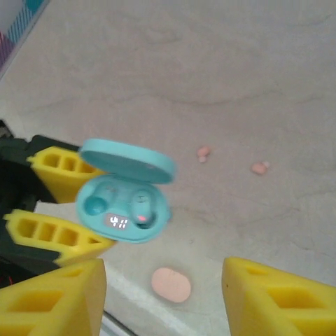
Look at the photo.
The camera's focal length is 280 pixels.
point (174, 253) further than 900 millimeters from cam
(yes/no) No.
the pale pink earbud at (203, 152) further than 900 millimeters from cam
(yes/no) No.
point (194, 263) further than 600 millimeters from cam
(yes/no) No.
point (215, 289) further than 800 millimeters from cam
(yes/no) No.
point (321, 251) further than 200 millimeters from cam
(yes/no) Yes.
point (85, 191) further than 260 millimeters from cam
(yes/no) No.
